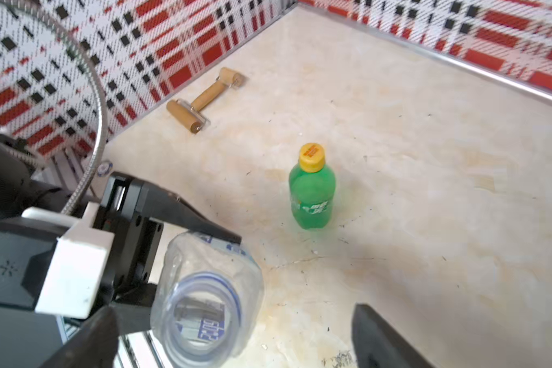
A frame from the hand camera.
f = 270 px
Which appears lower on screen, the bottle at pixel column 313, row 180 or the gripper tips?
the gripper tips

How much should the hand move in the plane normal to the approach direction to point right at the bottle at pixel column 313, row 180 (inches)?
3.7 inches right, 2.9 inches down

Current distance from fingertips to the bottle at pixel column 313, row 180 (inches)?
10.5 inches

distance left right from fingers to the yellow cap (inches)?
3.5 inches right

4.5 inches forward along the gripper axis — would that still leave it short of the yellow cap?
yes

